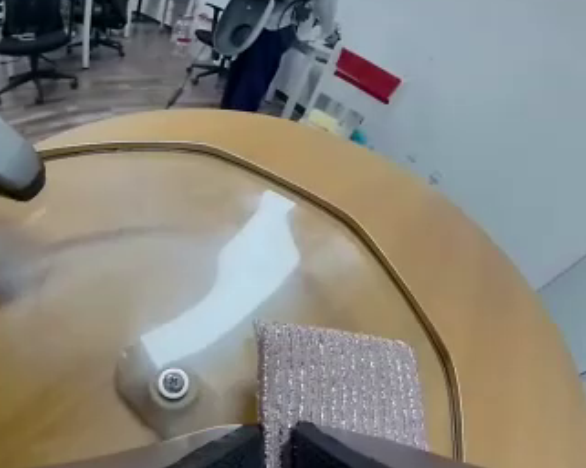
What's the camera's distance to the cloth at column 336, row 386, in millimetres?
Roughly 108 millimetres.
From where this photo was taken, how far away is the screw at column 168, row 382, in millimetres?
Roughly 108 millimetres.
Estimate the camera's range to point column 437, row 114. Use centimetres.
Roughly 194.6 centimetres.
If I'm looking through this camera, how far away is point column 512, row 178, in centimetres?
Roughly 165.4 centimetres.
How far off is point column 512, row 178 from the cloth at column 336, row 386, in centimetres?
Roughly 219.3 centimetres.
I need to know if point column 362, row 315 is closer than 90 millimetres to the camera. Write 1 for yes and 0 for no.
0
